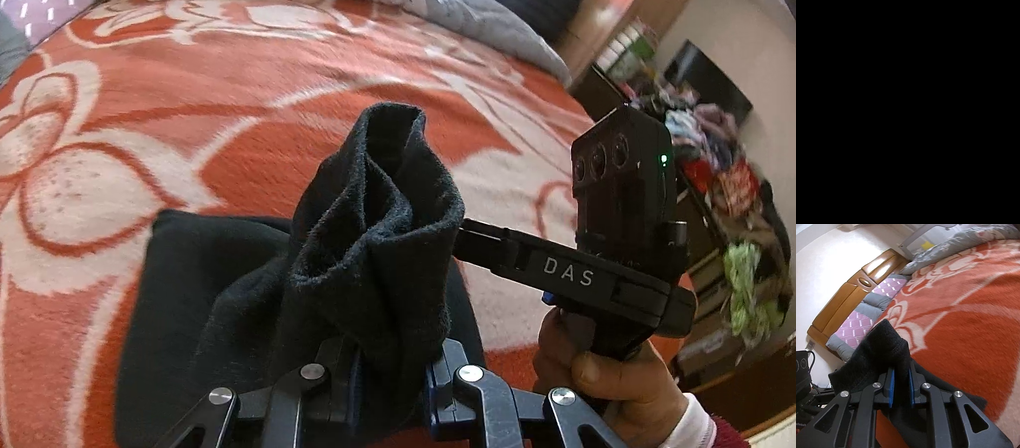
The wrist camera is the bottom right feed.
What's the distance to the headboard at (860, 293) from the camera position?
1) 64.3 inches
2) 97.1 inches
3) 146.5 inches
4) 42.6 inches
4
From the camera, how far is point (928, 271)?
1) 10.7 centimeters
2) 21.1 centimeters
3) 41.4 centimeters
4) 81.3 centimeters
4
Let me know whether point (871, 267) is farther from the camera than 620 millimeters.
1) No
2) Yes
2
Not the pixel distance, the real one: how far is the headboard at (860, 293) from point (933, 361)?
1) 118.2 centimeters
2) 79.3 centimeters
1
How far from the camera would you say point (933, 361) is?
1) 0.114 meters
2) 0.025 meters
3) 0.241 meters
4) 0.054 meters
3
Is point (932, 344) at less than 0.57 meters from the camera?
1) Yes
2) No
1
